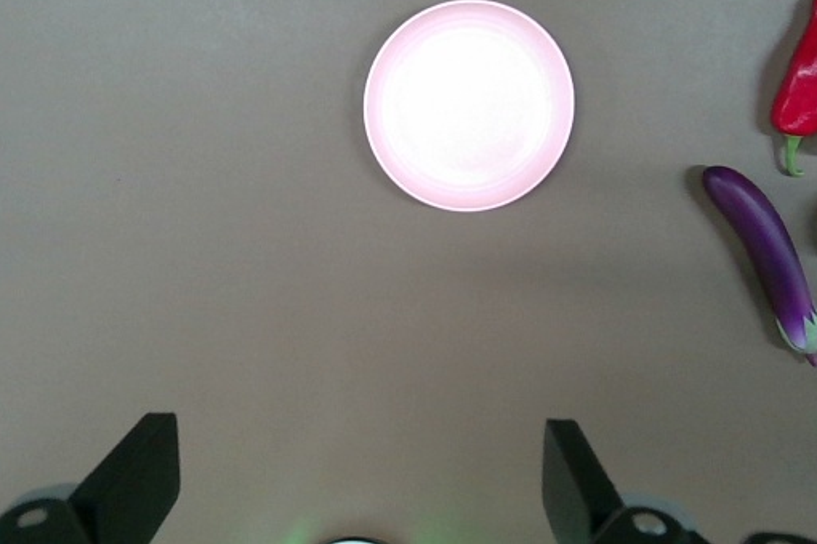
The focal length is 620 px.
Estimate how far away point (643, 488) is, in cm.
70.0
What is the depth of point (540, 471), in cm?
69.8
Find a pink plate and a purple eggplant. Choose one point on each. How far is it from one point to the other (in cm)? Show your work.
Pink plate: at (468, 96), depth ≈ 60.1 cm
Purple eggplant: at (742, 204), depth ≈ 58.9 cm
Difference in the image plane ≈ 28.0 cm
Depth difference = 60.1 - 58.9 = 1.2 cm
Distance = √(difference in the image plane² + depth difference²) = √(28.0² + 1.2²) = 28.0 cm
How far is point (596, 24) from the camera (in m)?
0.589
